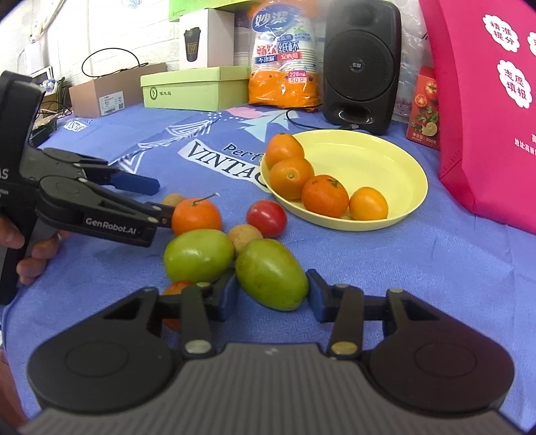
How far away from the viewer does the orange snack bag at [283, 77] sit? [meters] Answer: 0.399 m
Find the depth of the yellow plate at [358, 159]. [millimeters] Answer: 279 mm
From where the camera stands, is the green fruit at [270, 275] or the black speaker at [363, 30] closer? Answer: the green fruit
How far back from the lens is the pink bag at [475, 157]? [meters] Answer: 0.180 m
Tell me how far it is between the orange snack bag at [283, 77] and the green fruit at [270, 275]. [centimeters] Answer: 39.5 cm
